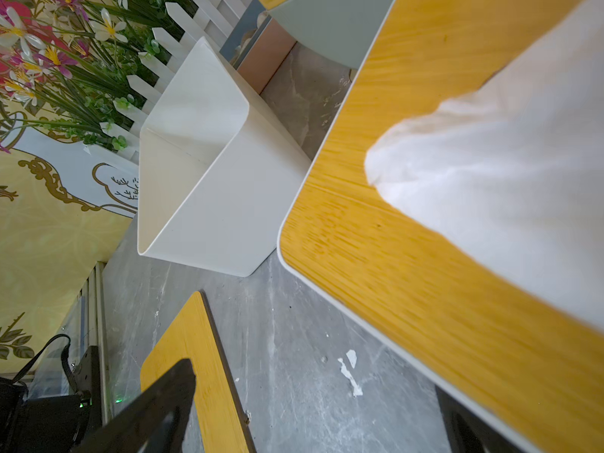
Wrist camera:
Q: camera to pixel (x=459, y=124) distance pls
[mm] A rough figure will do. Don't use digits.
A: sixty-four millimetres
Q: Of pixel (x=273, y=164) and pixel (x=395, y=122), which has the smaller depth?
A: pixel (x=395, y=122)
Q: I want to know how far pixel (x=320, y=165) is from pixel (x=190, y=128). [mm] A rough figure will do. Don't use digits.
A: three hundred five millimetres
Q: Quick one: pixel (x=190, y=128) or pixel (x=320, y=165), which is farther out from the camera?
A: pixel (x=190, y=128)
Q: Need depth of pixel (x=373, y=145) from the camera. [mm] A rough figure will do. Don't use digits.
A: ninety-one millimetres
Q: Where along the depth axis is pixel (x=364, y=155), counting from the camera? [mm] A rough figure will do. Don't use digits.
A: ninety-three millimetres
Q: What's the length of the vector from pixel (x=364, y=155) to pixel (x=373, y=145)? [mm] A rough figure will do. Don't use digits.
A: four millimetres
